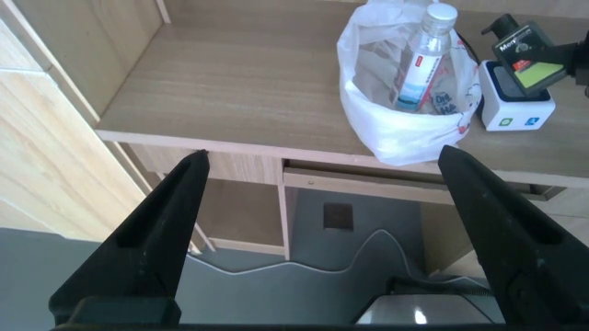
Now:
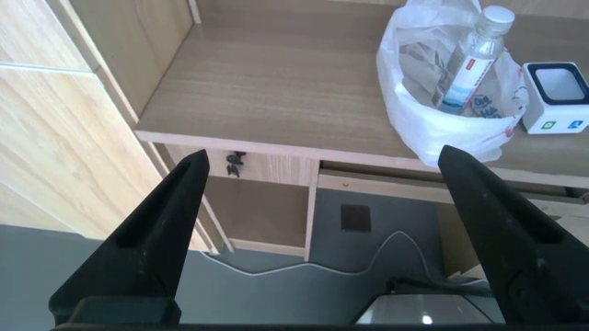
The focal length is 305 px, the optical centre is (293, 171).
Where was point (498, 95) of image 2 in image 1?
[455, 92]
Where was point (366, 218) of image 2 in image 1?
[349, 217]
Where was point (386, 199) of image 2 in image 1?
[370, 197]
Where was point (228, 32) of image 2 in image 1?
[197, 32]
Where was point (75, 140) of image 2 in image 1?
[38, 139]
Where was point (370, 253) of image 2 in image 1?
[351, 251]
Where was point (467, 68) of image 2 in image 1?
[417, 65]
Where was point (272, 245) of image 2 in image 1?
[252, 244]
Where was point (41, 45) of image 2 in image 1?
out of view
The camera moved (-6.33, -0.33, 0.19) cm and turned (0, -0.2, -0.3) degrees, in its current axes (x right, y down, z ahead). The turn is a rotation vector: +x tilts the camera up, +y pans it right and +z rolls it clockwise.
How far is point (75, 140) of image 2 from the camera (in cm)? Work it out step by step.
Match in image 1: (38, 139)
Lens distortion: small
Corrected for the turn = (38, 139) rotated by (0, 0.2, 0.3) degrees = (40, 138)
Disparity in x = 40 - 75 = -35 px
Pixels from centre = 40 - 293 = -253 px
Depth = (focal length * move right - pixels from centre * move ahead) / disparity = (305 * (-6.33) - (-253) * 0.19) / (-35) = (-1930.65 - (-48.07)) / (-35) = -1882.58 / (-35) = 53.8 cm
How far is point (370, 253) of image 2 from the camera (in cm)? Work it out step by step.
Match in image 1: (351, 251)
Lens distortion: small
Corrected for the turn = (351, 251) rotated by (0, 0.2, 0.3) degrees = (352, 251)
Disparity in x = 352 - 370 = -18 px
Pixels from centre = 352 - 293 = 59 px
Depth = (focal length * move right - pixels from centre * move ahead) / disparity = (305 * (-6.33) - 59 * 0.19) / (-18) = (-1930.65 - 11.21) / (-18) = -1941.86 / (-18) = 107.9 cm
